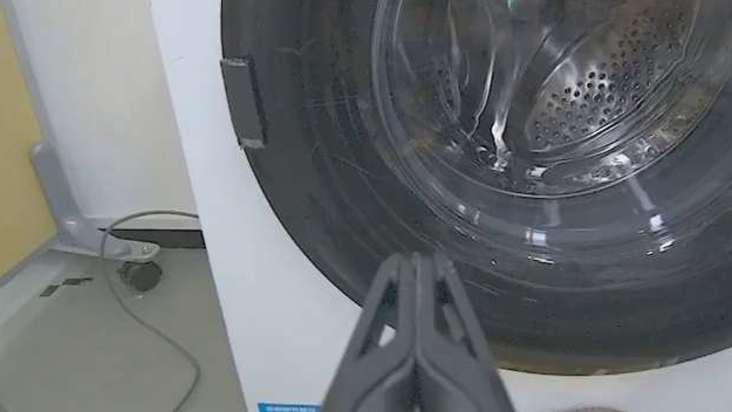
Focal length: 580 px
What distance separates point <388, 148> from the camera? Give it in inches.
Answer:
Roughly 18.0 inches.
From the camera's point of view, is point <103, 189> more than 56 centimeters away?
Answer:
yes
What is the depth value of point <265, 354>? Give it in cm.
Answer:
Its depth is about 56.8 centimeters.
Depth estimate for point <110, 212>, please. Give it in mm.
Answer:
The depth is 1188 millimeters.
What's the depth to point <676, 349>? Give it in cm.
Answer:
Point <676, 349> sits about 43.0 centimeters away.
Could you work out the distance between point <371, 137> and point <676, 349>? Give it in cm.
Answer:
Close to 29.6 centimeters.
